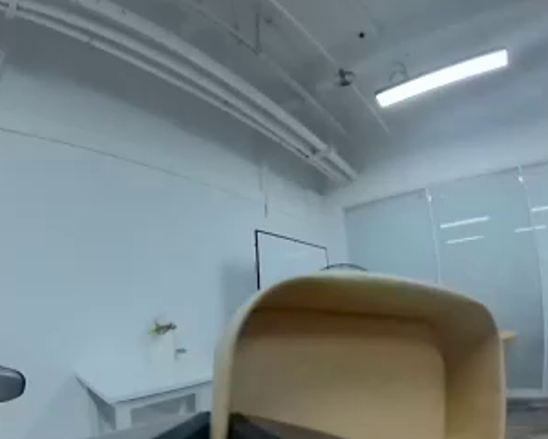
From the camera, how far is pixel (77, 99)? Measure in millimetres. 1613
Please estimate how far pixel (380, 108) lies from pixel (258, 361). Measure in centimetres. 428.0
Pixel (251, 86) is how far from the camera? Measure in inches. 87.8
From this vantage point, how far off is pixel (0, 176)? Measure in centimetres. 111.2
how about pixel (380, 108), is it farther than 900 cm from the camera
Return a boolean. False
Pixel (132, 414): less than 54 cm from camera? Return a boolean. False
